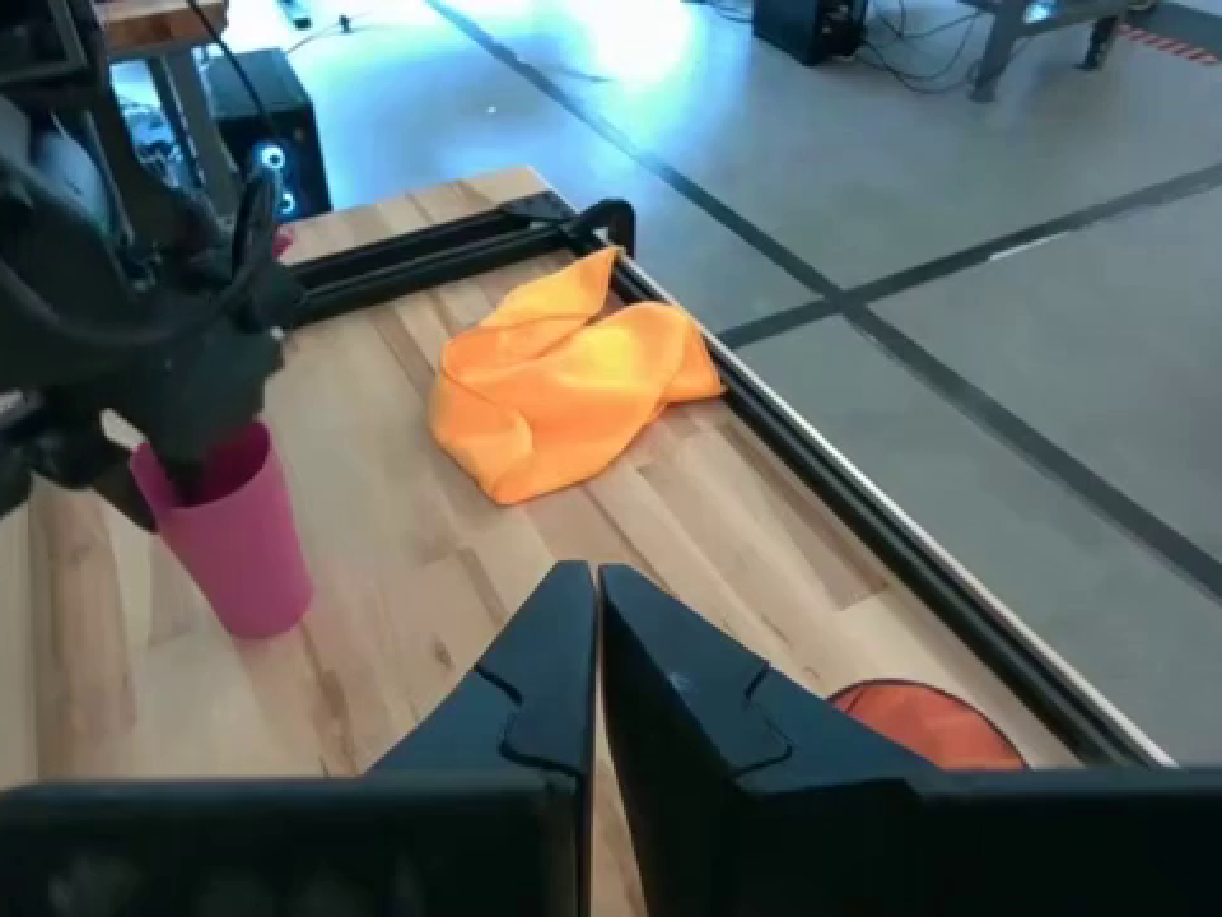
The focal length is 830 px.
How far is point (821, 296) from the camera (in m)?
2.35
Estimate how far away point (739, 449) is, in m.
0.61
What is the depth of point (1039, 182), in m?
2.78
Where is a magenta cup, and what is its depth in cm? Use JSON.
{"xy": [227, 536], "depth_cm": 43.7}
